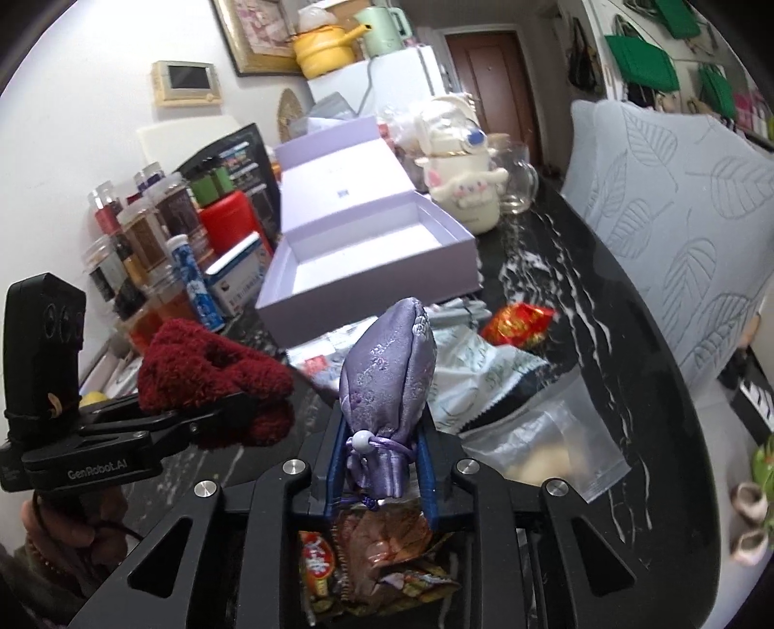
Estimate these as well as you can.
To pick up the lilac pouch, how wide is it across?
1.2 inches

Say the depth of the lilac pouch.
3.8 inches

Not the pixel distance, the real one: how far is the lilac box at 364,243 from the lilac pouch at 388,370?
15.3 inches

